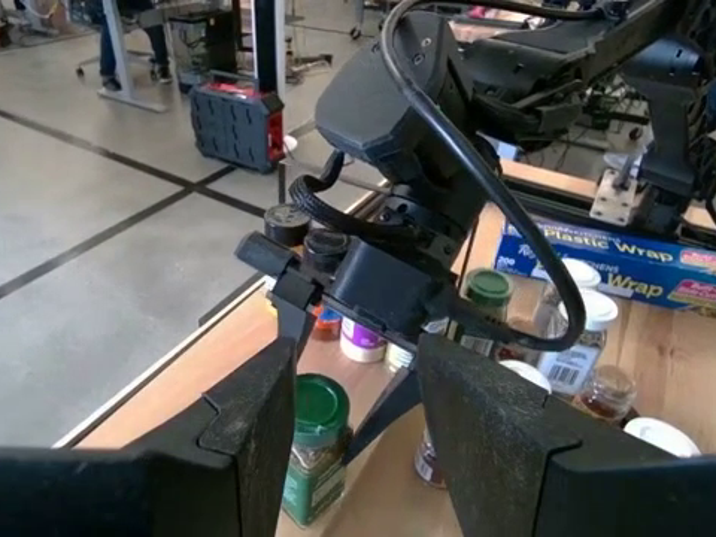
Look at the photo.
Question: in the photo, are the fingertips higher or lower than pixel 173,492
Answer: Higher.

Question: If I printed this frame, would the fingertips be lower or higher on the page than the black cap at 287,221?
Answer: Lower.

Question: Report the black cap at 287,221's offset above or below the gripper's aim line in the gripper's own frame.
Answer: 5.0 centimetres down.

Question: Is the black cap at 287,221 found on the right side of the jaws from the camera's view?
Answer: No.

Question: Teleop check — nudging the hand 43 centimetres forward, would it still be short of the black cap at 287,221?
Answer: No.

